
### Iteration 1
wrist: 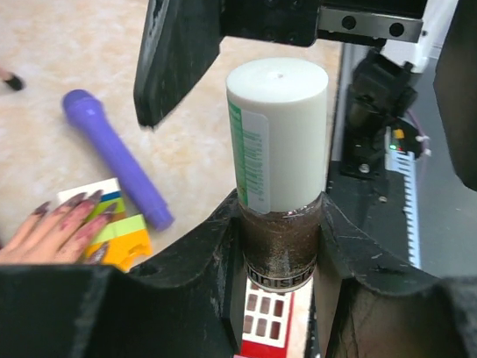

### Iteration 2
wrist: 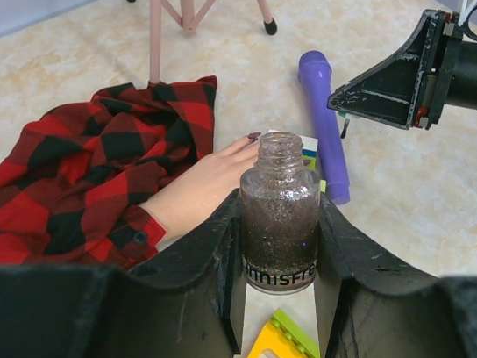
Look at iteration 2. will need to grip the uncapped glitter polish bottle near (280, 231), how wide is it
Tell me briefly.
22 mm

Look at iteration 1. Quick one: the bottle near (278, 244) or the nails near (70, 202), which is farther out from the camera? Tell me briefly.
Farther: the nails

